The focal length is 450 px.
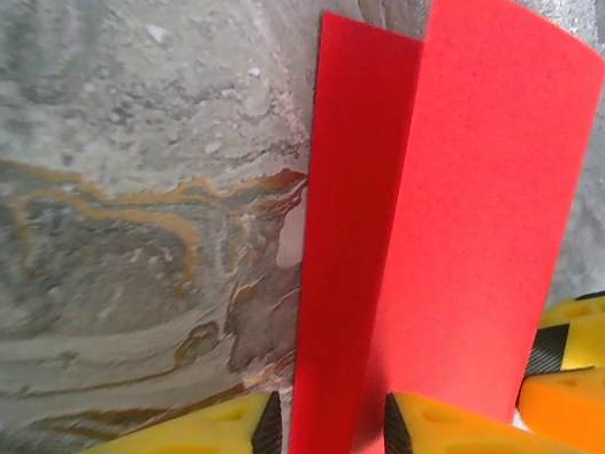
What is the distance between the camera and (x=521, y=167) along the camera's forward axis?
102 mm

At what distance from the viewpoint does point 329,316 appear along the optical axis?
0.313 ft

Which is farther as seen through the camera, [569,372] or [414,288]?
[569,372]

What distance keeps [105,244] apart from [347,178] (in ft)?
0.149

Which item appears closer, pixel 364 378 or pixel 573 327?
pixel 364 378

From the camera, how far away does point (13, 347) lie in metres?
0.067

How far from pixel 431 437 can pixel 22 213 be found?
0.068 m

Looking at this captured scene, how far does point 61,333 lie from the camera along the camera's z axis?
0.232 feet

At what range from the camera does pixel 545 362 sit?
0.166 meters

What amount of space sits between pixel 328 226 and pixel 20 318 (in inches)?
2.17

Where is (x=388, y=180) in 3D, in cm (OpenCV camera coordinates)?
(1.6, -0.9, 8.6)

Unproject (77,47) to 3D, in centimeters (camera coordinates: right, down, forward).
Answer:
(-3.1, -2.5, 6.4)

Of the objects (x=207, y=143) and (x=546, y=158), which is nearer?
(x=207, y=143)

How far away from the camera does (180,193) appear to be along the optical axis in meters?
0.078

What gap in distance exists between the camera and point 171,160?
0.076 metres

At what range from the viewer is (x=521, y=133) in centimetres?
9.9

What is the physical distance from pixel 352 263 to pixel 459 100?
0.124 ft

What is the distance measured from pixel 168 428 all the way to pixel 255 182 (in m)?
0.045

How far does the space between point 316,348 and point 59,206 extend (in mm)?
58

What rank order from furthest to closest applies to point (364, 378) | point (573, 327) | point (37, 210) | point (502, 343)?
point (573, 327)
point (502, 343)
point (364, 378)
point (37, 210)

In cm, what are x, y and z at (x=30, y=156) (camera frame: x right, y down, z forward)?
(-3.7, -1.0, 6.4)

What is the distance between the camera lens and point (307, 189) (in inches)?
3.71

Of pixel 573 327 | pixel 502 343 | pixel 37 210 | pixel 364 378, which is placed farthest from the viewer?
pixel 573 327
